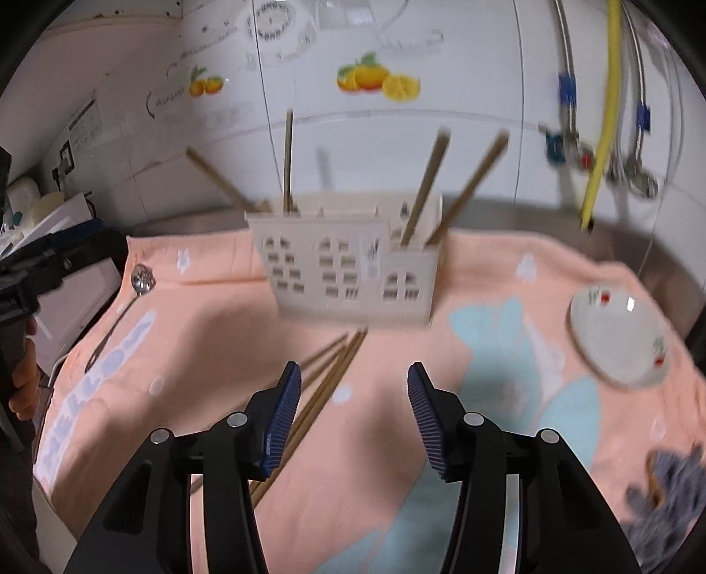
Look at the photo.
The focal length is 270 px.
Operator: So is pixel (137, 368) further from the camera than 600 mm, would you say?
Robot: no
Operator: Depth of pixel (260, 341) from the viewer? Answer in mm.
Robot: 313 mm
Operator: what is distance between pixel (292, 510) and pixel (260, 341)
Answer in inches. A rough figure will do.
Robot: 8 in
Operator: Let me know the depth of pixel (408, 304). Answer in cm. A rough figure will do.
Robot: 28 cm
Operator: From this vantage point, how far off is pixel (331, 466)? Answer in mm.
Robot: 197 mm
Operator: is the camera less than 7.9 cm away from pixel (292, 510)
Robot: no
